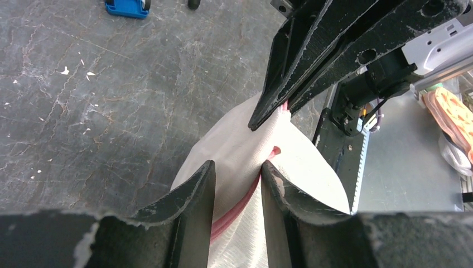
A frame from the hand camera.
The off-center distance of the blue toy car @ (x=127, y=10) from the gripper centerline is 6.0 inches to the left.
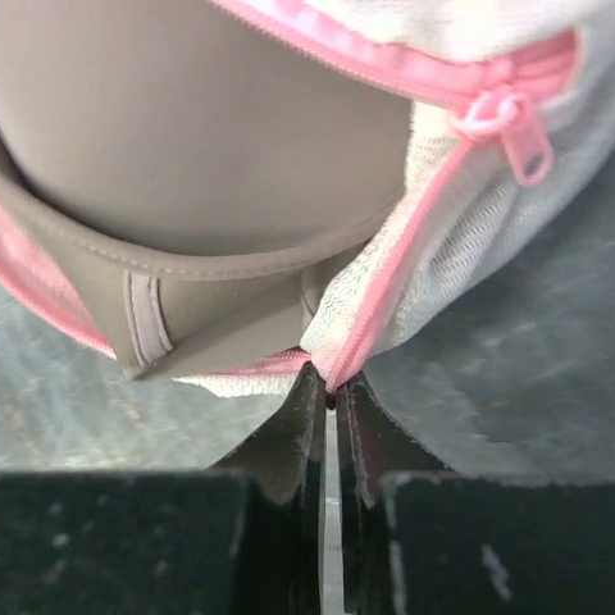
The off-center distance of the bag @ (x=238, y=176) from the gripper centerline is 0.7 inches to the left.
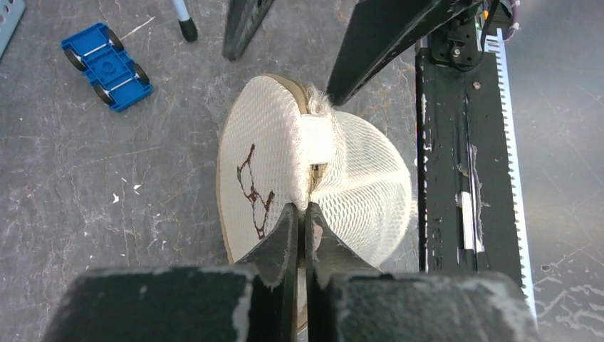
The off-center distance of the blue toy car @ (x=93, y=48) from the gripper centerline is 9.7 inches to the left.
